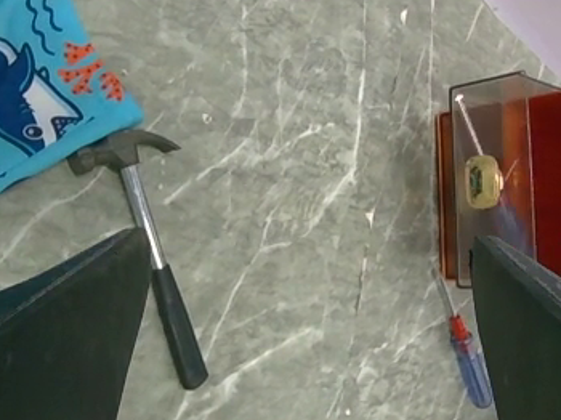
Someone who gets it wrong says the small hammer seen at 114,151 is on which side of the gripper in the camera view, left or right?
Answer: right
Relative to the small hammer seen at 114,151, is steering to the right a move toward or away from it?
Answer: away from
